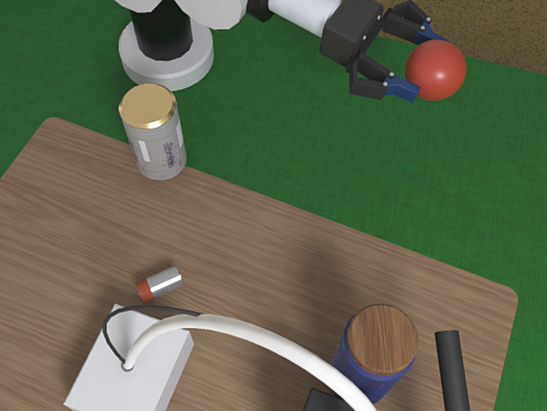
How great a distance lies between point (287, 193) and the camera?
774 mm

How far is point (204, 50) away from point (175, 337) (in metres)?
0.419

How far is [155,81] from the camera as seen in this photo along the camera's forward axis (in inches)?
32.57

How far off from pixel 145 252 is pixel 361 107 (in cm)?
36.2

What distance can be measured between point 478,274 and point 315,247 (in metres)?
0.200

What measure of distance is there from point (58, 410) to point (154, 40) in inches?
18.65

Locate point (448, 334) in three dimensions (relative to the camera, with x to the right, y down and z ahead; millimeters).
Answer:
(159, 117, 539)

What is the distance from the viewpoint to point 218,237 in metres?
0.740

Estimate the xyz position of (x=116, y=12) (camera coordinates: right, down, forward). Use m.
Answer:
(-0.243, -0.299, 0.922)

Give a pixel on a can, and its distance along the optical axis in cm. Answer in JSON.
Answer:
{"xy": [154, 130], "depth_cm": 67.9}

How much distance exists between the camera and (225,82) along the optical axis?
2.821 ft

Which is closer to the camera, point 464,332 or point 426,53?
point 426,53

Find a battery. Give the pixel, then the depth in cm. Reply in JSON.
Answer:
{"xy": [159, 283], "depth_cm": 68.3}

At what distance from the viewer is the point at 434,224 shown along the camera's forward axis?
2.482ft

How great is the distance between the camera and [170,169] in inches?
29.85

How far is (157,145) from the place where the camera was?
27.72 inches

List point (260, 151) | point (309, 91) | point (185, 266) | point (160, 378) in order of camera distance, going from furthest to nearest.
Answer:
point (309, 91), point (260, 151), point (185, 266), point (160, 378)

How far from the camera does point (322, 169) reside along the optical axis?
0.793 metres
